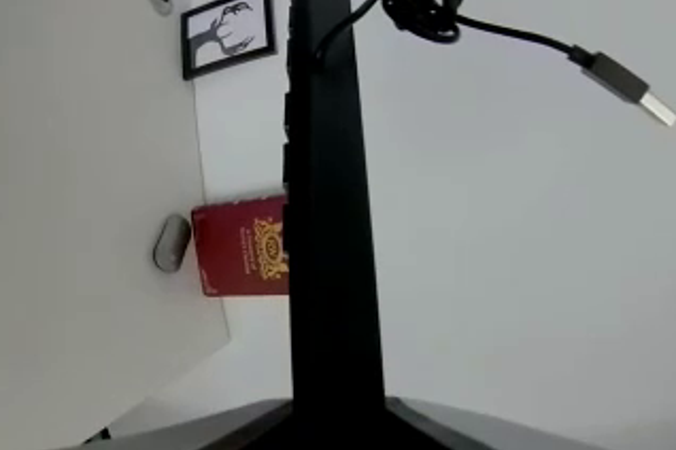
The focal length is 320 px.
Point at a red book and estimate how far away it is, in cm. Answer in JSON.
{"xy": [237, 238], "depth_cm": 55.4}
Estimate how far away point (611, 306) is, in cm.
44.5
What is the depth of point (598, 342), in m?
0.459
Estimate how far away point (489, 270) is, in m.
0.495
